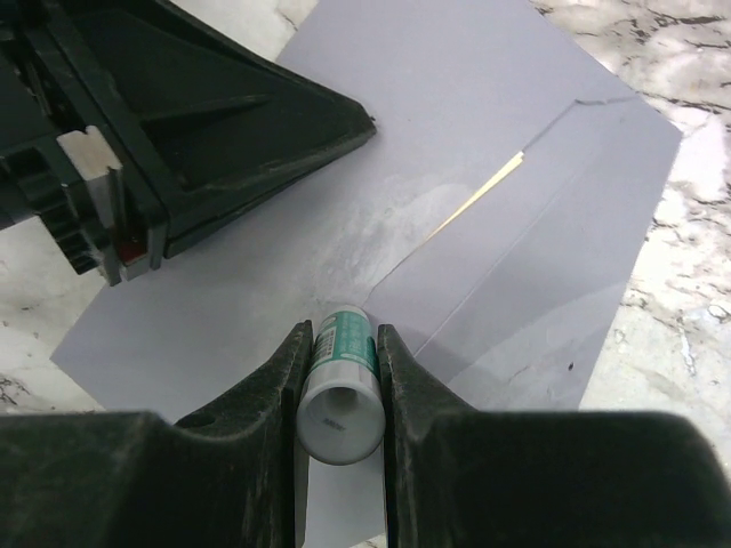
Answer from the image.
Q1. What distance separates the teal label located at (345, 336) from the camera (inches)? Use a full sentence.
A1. The teal label located at (345, 336) lies at roughly 4.9 in from the camera.

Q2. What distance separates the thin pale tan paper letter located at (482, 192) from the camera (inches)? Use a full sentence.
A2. The thin pale tan paper letter located at (482, 192) lies at roughly 6.3 in from the camera.

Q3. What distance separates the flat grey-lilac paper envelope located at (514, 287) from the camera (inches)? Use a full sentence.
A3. The flat grey-lilac paper envelope located at (514, 287) lies at roughly 6.4 in from the camera.

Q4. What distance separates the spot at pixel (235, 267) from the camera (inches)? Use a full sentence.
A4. The spot at pixel (235, 267) lies at roughly 6.8 in from the camera.

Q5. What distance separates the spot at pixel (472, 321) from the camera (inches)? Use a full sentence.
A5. The spot at pixel (472, 321) lies at roughly 6.4 in from the camera.

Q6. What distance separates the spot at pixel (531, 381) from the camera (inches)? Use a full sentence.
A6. The spot at pixel (531, 381) lies at roughly 6.5 in from the camera.

